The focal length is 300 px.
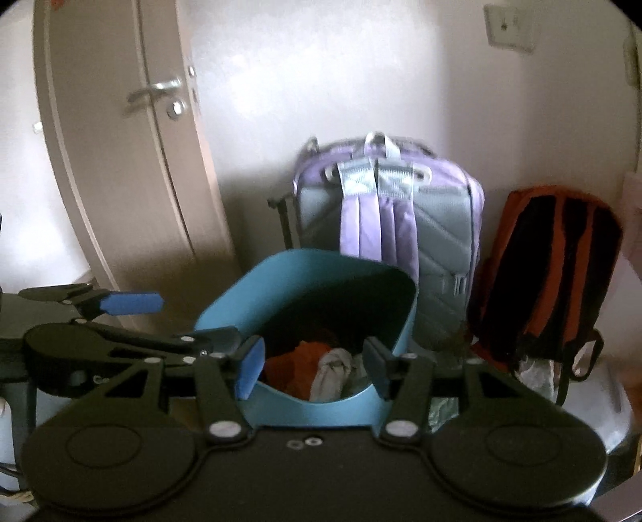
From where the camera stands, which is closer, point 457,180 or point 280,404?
point 280,404

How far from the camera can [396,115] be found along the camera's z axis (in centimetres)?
51.1

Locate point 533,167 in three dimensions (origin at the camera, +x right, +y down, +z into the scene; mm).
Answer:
(412, -195, 423)

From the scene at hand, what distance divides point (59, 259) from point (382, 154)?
95.13 inches

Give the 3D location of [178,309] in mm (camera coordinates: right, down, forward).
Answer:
(-496, 139, 1019)

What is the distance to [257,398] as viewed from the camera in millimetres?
263

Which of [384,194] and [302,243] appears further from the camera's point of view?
[302,243]

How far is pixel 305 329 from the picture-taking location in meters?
0.505

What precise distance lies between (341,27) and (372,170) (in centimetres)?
34.9

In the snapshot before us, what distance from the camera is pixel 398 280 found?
1.230 ft

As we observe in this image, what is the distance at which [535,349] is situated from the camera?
18.04 inches

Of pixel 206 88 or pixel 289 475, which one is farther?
pixel 206 88

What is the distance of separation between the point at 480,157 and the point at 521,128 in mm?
107

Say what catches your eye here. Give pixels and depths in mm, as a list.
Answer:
- paper (333,370): 385 mm
- red bag (301,361): 399 mm
- closed door (112,133): 666 mm

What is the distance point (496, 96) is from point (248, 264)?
803mm

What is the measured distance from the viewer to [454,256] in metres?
0.419

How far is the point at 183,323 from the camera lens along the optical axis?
1055 millimetres

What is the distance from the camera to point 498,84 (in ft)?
1.239
